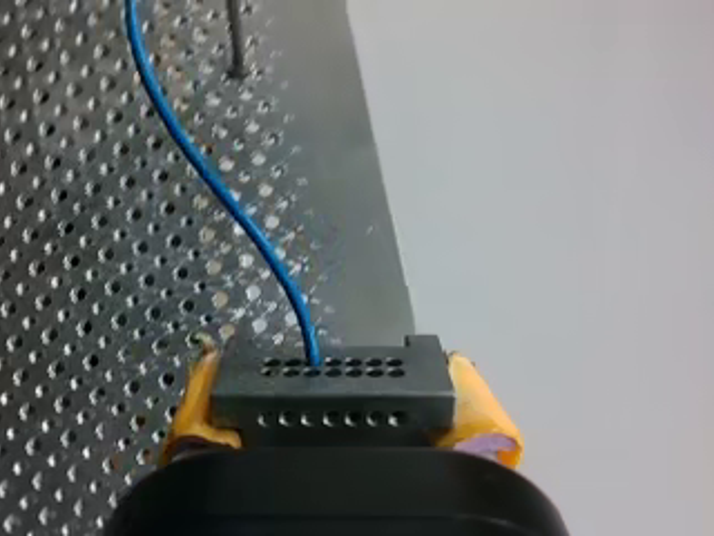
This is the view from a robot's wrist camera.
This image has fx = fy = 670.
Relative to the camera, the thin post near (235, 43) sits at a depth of 387mm.
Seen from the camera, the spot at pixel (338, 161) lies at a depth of 413mm.
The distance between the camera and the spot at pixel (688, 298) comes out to 433mm.
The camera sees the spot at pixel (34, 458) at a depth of 375mm.
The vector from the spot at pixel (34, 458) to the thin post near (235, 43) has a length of 265mm.
